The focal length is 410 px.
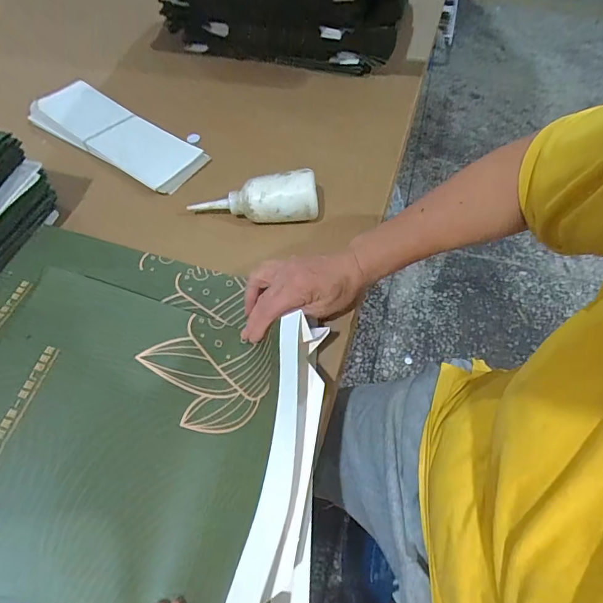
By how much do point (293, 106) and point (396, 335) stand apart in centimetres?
73.6

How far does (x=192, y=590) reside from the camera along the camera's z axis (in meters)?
0.330

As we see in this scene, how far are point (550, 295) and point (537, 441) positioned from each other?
1.289 meters

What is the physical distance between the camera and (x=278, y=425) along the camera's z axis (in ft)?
1.269

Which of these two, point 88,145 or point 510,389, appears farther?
point 88,145

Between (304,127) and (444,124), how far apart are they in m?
1.218

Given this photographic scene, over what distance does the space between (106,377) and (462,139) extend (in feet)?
5.821

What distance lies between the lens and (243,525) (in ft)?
1.172

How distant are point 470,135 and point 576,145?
5.404 ft

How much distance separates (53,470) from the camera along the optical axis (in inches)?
13.79

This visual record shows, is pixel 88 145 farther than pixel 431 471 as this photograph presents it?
Yes

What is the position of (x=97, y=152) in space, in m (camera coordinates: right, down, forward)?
(-0.293, -0.214, 0.591)

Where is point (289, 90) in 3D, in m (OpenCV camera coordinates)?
(-0.021, -0.367, 0.718)

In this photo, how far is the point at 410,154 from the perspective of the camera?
5.398ft

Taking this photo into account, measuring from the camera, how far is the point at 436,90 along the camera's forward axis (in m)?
1.872

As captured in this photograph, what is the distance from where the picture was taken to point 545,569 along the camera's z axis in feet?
0.672

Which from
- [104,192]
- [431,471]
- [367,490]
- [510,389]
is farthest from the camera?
[104,192]

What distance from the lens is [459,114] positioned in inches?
72.52

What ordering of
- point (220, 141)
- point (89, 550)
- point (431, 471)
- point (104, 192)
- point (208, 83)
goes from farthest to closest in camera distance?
point (220, 141) → point (208, 83) → point (104, 192) → point (431, 471) → point (89, 550)

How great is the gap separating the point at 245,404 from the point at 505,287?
119.1cm

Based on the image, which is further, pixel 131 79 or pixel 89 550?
pixel 131 79

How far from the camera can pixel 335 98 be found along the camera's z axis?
768mm

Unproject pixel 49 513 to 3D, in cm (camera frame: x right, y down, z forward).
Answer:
(-20.6, 17.4, 33.7)
